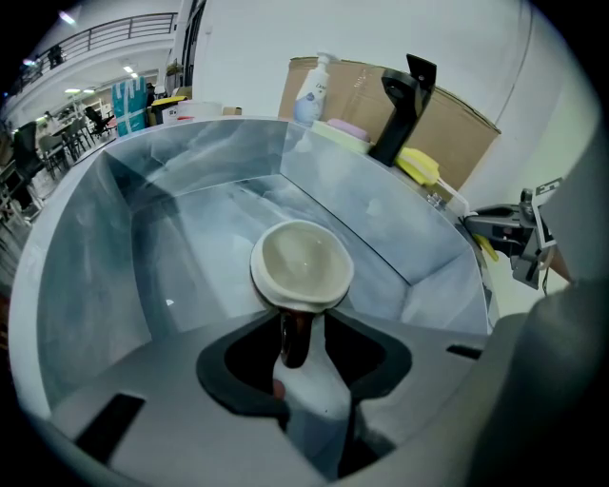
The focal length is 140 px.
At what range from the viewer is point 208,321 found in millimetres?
120

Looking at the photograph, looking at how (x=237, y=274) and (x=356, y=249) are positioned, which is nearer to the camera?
(x=237, y=274)

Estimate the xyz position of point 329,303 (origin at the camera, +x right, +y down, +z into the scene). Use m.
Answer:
(0.021, 0.049, 0.106)

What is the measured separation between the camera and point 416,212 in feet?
0.589

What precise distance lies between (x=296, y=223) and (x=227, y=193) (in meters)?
0.191

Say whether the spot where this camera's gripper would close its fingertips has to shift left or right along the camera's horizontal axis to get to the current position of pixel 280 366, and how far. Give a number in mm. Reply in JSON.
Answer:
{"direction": "left", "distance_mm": 30}

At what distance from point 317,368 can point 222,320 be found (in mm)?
110

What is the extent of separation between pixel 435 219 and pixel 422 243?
43 mm

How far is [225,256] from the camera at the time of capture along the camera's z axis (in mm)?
172

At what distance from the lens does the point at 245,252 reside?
0.185 meters

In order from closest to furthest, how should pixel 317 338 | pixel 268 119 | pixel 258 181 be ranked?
pixel 317 338
pixel 268 119
pixel 258 181

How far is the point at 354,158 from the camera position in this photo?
21.2 centimetres

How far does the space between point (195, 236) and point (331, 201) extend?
250 mm

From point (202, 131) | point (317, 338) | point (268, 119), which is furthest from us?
point (268, 119)

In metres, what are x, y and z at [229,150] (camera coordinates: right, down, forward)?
(-0.137, -0.169, 0.226)

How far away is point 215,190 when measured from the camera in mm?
245

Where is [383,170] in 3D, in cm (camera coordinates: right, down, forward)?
(12.2, -10.7, 18.8)

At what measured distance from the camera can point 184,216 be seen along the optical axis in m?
0.186

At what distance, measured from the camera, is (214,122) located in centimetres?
16.9

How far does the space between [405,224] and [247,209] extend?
26.4 centimetres

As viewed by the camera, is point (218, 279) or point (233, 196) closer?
point (218, 279)

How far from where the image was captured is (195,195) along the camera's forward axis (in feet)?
0.728

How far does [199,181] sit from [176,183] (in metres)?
0.042

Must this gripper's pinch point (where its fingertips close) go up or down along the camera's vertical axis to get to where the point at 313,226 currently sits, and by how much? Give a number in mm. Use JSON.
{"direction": "up", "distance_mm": 68}

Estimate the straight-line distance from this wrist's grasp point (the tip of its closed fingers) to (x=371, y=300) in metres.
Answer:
0.129

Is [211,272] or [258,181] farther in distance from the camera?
[258,181]

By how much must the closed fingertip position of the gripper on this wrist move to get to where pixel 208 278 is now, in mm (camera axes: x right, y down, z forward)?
(-118, -10, 37)
